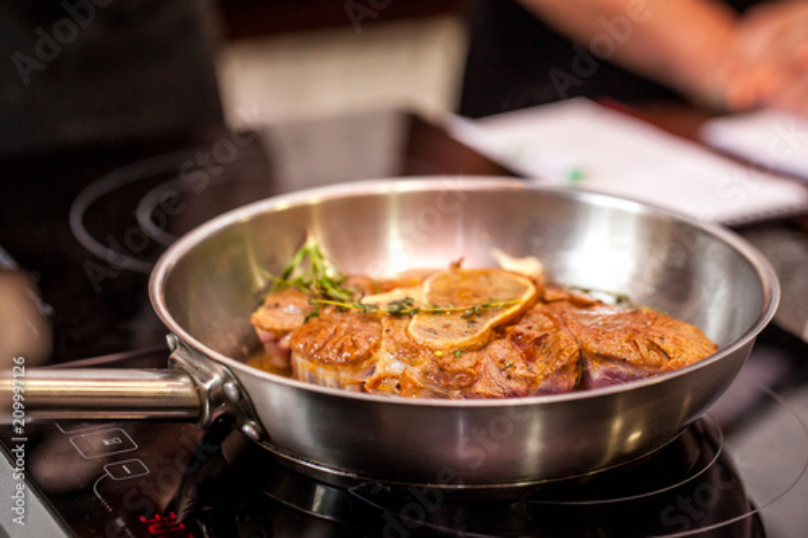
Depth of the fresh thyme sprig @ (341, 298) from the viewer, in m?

0.576 m.

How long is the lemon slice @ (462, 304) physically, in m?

0.055 m.

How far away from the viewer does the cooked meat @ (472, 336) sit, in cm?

52.7 cm.

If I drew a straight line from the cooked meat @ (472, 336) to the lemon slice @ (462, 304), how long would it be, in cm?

3.4 cm.

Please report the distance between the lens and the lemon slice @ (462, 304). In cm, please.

55.9 cm.

